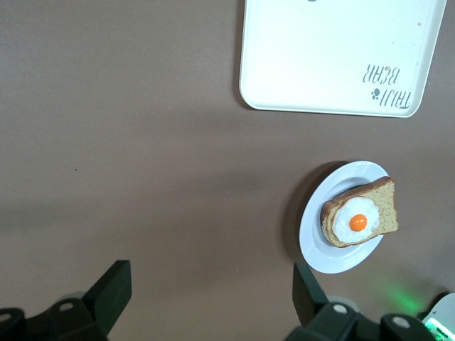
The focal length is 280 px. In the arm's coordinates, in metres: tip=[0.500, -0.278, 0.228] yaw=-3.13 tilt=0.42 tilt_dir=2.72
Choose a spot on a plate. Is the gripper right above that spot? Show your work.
Plate: pixel (313, 241)
Where the gripper would land: (156, 178)
Gap right in the picture ≈ 0.259 m
Gap up in the picture ≈ -0.145 m
Picture right, in the arm's axes = (cos(yaw), sin(yaw)) = (cos(-3.13), sin(-3.13)) = (-1.000, -0.012)
Picture up, in the arm's axes = (-sin(yaw), cos(yaw)) = (0.012, -1.000)
Move = gap right * picture right + gap up * picture up = 0.259 * (-1.000, -0.012) + (-0.145) * (0.012, -1.000) = (-0.261, 0.142) m
Goal = tip + move = (0.500, -0.278) + (-0.261, 0.142) = (0.239, -0.136) m
Distance to move = sqrt((-0.261)^2 + 0.142^2) = 0.297 m
Lined up (within 0.02 m)? 0.297 >= 0.02, so no
